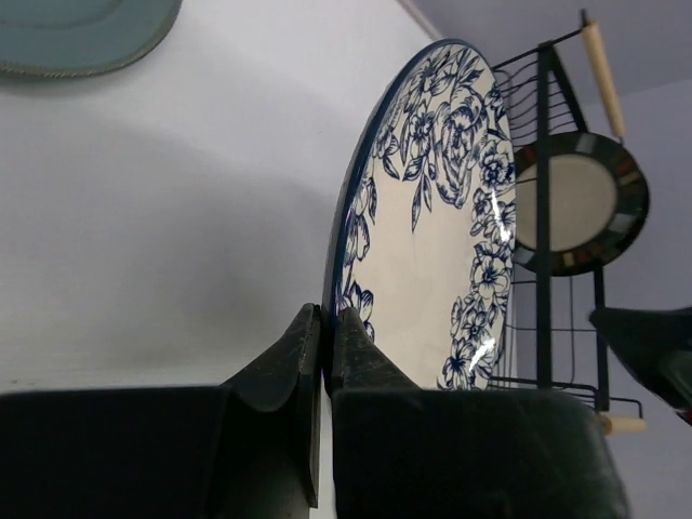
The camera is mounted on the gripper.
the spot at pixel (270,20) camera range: 0.361 m
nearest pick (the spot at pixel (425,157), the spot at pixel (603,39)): the spot at pixel (425,157)
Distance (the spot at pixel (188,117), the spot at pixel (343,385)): 0.268 m
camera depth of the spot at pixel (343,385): 0.079 m
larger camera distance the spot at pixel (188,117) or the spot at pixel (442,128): the spot at pixel (188,117)
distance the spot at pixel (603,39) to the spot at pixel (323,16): 0.492 m
